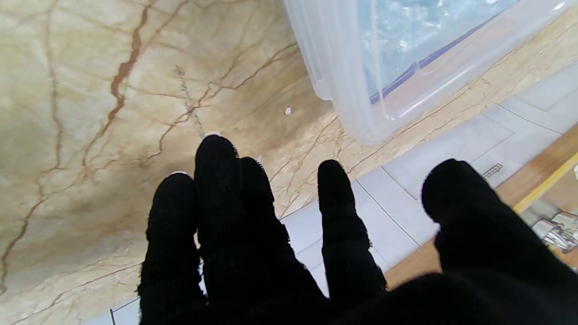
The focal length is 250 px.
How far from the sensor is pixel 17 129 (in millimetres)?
122

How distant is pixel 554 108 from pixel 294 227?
21.56 inches

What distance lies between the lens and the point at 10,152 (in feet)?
0.416

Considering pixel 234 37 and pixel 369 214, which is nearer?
pixel 234 37

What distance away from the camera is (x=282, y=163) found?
25.0 cm

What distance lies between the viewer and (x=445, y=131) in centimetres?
41.5

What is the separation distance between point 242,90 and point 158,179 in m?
0.092

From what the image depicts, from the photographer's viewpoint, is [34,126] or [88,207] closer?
[34,126]

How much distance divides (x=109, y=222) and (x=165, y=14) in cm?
15.8

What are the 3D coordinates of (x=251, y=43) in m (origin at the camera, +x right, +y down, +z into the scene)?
(-0.023, -0.074, 0.154)

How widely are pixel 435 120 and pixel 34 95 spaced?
1.407 feet

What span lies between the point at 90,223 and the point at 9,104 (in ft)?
0.327

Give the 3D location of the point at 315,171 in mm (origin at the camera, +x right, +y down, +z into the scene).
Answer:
(32, 11, 291)

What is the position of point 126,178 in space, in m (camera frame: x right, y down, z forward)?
(-0.113, 0.011, 0.172)

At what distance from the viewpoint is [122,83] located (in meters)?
0.133

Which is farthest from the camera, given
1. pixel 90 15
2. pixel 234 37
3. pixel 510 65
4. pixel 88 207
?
pixel 510 65

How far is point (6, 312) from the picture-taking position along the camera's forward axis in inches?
7.71

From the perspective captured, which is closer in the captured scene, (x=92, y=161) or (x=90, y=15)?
(x=90, y=15)

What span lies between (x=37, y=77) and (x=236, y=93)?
10.0 cm

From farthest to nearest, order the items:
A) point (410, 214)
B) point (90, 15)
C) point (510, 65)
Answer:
point (510, 65)
point (410, 214)
point (90, 15)

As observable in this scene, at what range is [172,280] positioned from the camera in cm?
8.4

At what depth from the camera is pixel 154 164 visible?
176mm

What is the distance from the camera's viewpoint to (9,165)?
130 millimetres
